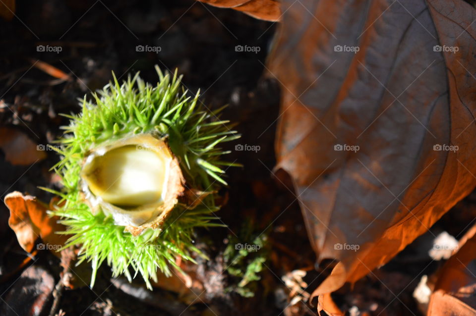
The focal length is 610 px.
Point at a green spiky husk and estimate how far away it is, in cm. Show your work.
Location: (183, 142)
Opposite edges: (114, 275), (168, 74)
Size in pixels = √((168 − 114)² + (275 − 74)²) = 208 px
Physical size ≈ 6.2 cm
Distance = focal length × physical size ÷ size in pixels = 610 × 6.2 ÷ 208 = 18.2 cm
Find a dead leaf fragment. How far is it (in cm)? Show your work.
Location: (33, 223)
Opposite edges: (6, 195), (60, 255)
Size in pixels = √((60 − 6)² + (255 − 195)²) = 81 px
Physical size ≈ 2.6 cm
Distance = focal length × physical size ÷ size in pixels = 610 × 2.6 ÷ 81 = 19.6 cm
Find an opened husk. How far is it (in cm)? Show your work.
Location: (133, 181)
Opposite edges: (82, 168), (182, 193)
Size in pixels = √((182 − 82)² + (193 − 168)²) = 103 px
Physical size ≈ 3.0 cm
Distance = focal length × physical size ÷ size in pixels = 610 × 3.0 ÷ 103 = 17.8 cm
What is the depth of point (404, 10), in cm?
16.0
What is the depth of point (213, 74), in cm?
22.2
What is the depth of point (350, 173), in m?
0.156
